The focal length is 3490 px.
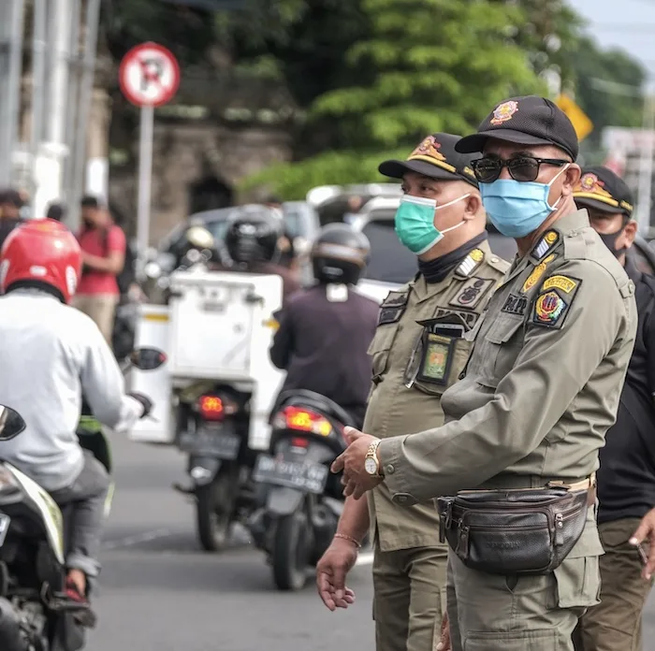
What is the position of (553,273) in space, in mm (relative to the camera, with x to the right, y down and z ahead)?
(493, -113, 7621)

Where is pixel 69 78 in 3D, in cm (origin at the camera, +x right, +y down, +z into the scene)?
(-305, -293, 4137)

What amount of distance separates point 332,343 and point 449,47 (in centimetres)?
4899

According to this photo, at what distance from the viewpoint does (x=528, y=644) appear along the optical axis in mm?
7656

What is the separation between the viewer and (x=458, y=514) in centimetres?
780

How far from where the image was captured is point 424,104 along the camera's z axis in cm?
6731

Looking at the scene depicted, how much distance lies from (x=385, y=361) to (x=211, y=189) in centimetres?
6857

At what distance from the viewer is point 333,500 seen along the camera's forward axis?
17531mm

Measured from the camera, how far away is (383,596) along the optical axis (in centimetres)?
1026

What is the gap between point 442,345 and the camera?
33.3 feet

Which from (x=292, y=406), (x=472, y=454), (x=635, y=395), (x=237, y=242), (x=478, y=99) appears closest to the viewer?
(x=472, y=454)

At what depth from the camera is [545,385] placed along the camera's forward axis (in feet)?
24.1

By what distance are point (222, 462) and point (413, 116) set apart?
151ft

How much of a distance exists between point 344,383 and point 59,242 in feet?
16.0

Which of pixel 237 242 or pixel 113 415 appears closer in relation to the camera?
pixel 113 415

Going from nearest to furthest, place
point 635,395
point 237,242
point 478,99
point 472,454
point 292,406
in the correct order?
point 472,454, point 635,395, point 292,406, point 237,242, point 478,99

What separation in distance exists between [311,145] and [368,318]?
58960 mm

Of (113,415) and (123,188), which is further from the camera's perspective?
(123,188)

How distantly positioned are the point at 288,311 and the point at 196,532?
360 cm

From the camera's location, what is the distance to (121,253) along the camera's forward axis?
1282 inches

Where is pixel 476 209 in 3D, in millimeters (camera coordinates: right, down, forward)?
(466, -364, 10906)

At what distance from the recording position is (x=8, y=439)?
37.0ft

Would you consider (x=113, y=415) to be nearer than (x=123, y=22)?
Yes
